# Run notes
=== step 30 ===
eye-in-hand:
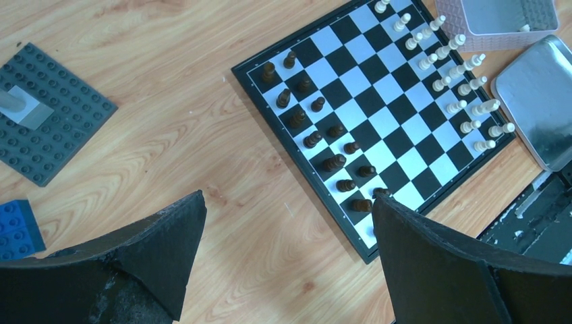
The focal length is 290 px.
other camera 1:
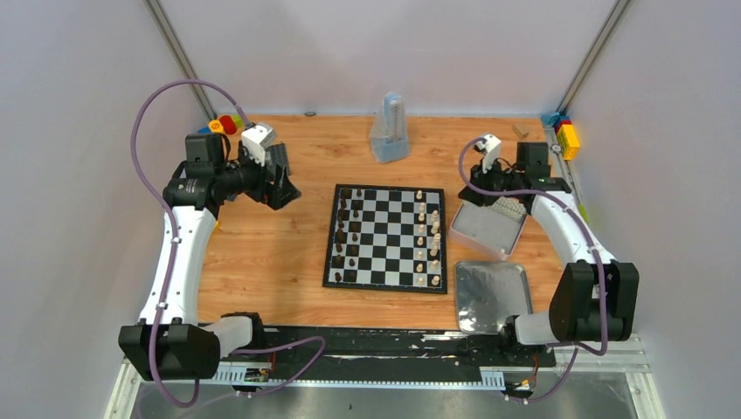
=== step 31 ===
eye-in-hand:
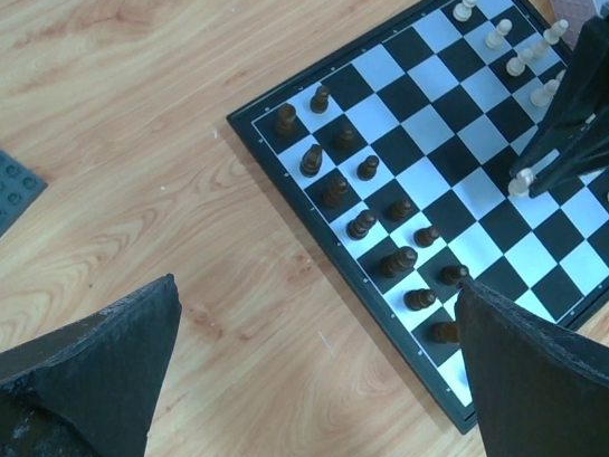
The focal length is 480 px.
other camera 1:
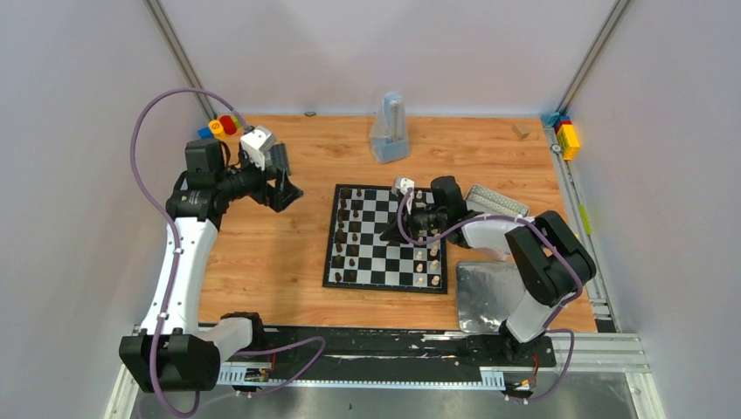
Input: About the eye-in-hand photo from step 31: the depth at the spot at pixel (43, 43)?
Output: Relative to the camera, the spot at pixel (43, 43) sits at a depth of 42.2 centimetres.
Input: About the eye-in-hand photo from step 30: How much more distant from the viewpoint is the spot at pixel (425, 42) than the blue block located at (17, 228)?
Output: Relative to the blue block located at (17, 228), the spot at pixel (425, 42) is further back by 12.7 centimetres.
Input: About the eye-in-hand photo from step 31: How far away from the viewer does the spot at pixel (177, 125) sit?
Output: From the lens, the spot at pixel (177, 125) is about 41.8 centimetres away.
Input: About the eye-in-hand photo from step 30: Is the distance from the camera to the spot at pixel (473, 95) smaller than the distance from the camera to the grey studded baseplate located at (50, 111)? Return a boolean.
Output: False
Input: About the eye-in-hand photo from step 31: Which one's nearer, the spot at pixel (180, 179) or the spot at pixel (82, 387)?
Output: Depth-wise, of the spot at pixel (180, 179) and the spot at pixel (82, 387), the nearer is the spot at pixel (82, 387).
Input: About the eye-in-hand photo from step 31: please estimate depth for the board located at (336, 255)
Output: The z-distance from the camera to the board located at (336, 255) is 38.7 centimetres.
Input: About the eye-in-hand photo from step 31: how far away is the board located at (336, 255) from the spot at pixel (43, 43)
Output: Between the spot at pixel (43, 43) and the board located at (336, 255), the distance is 31.2 centimetres.
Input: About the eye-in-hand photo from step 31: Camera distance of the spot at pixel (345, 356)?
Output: The spot at pixel (345, 356) sits 38.9 centimetres from the camera.
